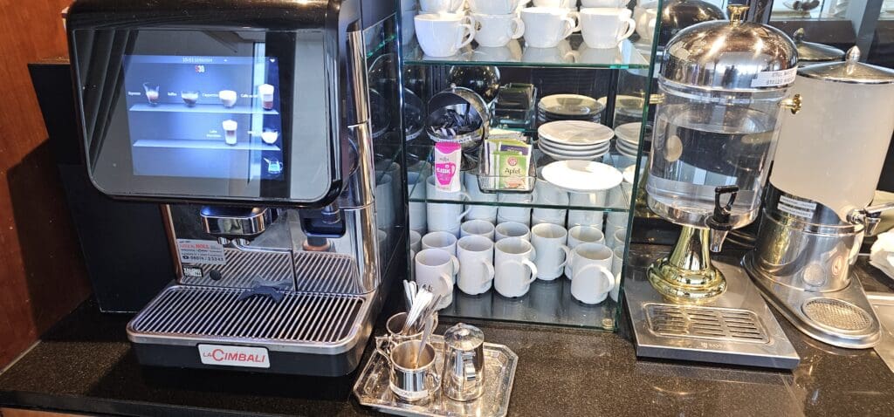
Q: width of the stainless steel container located at [464, 363], in metres?
A: 0.06 metres.
Q: From the image, estimate how long the coffee machine drip tray located at [252, 330] really is. Use metres.
A: 0.36 metres.
Q: The length of the stainless steel container located at [464, 363] is what, in metres?
A: 0.11 metres.
Q: What's the end-to-end length of the chrome dome lid located at [731, 55], in metres?
A: 0.20 metres.
Q: How long is the stacked saucer located at [574, 140] in reality, in metres?
A: 0.13 metres.
Q: What's the end-to-end length of the white saucer located at [582, 176], in metres?
A: 0.14 metres.
